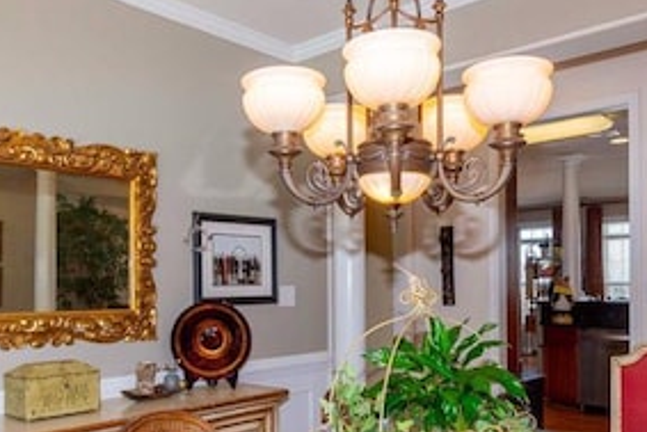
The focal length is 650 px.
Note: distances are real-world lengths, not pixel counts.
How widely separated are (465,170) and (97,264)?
162cm

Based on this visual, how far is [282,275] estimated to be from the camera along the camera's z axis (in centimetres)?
360

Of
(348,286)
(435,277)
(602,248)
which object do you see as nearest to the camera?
(348,286)

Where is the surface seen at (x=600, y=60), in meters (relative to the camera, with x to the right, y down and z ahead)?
(1.72, -0.94, 4.26)

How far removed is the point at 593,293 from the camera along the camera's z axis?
11160 millimetres

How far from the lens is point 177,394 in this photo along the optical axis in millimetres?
2779

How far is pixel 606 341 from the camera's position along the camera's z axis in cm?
618

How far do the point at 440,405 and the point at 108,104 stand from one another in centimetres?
210

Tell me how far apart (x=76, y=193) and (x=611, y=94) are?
10.5ft

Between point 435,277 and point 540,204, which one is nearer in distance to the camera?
point 435,277

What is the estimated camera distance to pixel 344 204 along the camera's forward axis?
2.25 meters

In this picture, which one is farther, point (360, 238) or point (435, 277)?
point (435, 277)

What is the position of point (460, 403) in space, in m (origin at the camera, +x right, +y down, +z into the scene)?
(0.33, 0.45, 1.52)

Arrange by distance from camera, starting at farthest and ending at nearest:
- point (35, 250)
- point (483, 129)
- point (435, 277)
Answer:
point (435, 277) → point (35, 250) → point (483, 129)

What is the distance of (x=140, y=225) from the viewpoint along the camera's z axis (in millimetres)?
2961

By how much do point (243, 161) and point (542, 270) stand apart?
814 cm

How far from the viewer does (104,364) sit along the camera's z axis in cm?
277

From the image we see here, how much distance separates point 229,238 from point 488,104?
181 centimetres

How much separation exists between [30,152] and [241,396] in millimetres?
1335

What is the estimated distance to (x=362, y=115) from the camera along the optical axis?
88.7 inches

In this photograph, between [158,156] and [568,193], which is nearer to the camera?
[158,156]

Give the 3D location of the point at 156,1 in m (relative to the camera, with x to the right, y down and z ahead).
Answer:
(-0.78, -0.98, 3.16)

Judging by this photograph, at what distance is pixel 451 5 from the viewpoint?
3.18 meters
